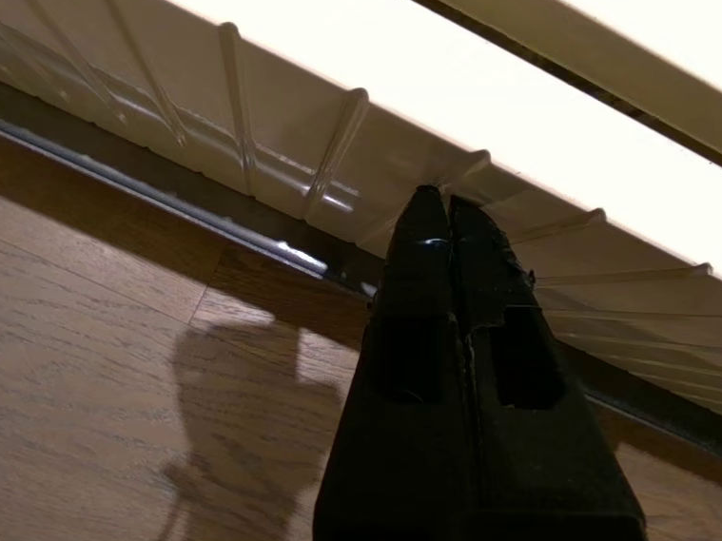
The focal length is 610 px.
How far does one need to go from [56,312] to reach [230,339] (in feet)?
0.436

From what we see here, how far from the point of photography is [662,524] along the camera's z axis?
0.546m

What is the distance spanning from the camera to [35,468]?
1.564ft

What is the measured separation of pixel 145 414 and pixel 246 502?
0.106m

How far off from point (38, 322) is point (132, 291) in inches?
2.83

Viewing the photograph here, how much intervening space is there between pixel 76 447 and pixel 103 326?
0.093m

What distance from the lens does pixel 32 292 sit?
1.584ft

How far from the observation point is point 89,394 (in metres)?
0.485

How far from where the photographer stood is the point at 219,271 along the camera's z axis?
1.651ft

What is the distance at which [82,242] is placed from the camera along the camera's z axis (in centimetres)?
49.0

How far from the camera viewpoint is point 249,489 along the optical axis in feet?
1.631

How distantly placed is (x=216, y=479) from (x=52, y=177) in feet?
0.882

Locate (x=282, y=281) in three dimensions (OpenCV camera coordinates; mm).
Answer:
(-64, 9, 509)

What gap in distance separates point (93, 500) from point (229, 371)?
0.450 ft

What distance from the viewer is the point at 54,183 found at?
19.20 inches

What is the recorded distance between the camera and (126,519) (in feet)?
1.586

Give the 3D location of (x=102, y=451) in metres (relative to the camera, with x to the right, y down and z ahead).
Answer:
(-0.197, 0.138, 0.484)

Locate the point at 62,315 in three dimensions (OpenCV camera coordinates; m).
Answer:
(-0.229, 0.034, 0.485)
